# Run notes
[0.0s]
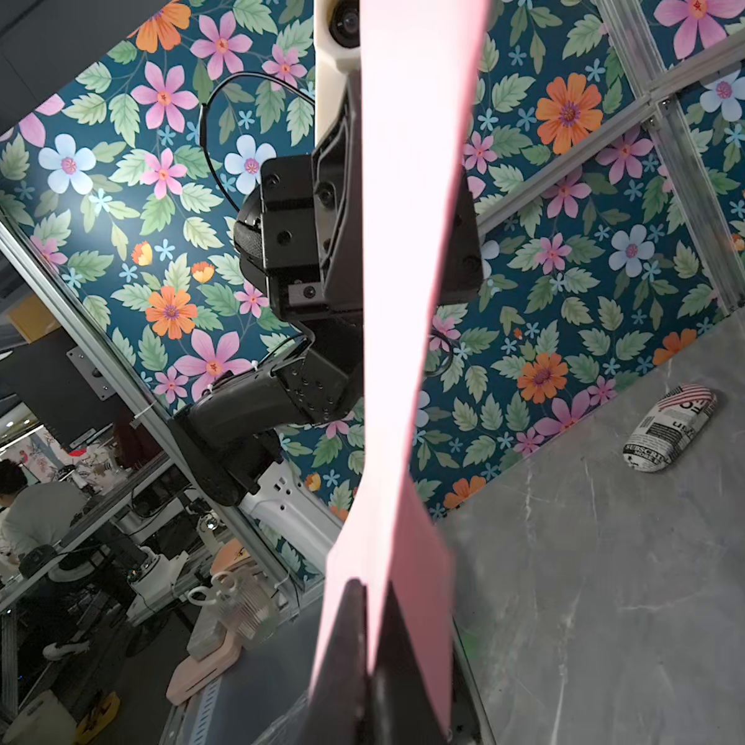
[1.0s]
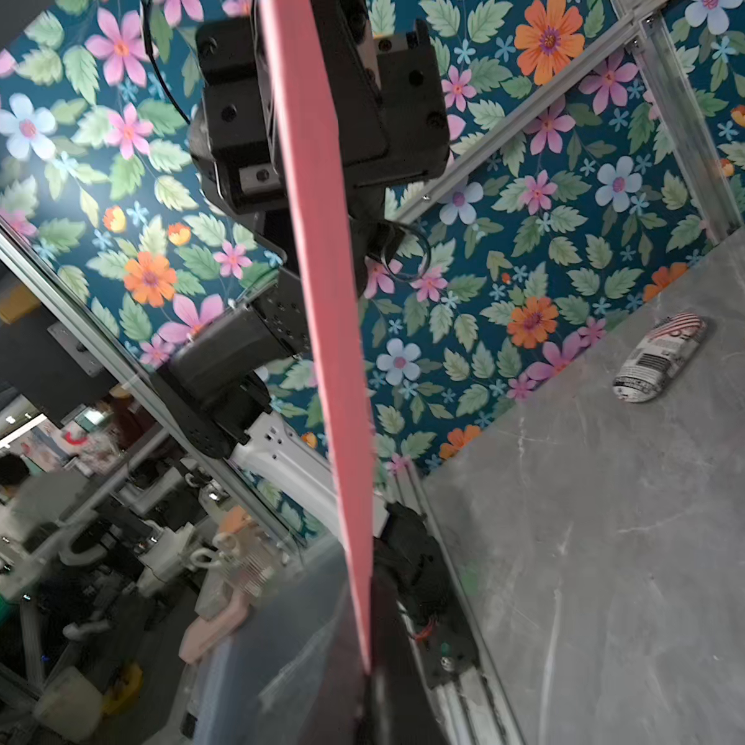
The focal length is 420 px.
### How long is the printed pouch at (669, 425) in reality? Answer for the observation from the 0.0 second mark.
around 16.4 cm

